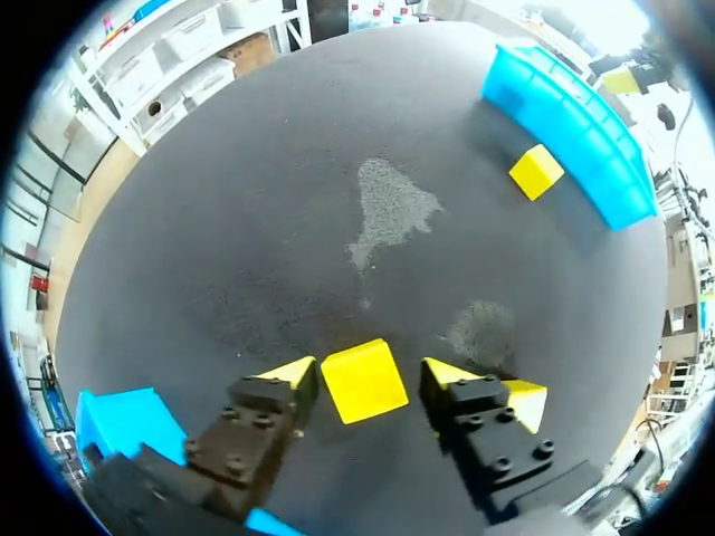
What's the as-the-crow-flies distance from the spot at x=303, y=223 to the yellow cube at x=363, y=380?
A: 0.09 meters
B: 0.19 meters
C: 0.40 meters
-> A
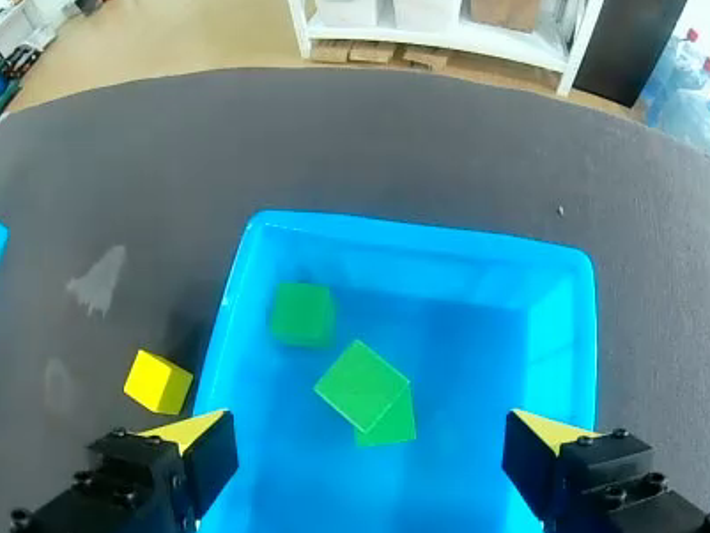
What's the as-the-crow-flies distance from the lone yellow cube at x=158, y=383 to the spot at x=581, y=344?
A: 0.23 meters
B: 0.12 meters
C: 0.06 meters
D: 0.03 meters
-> A
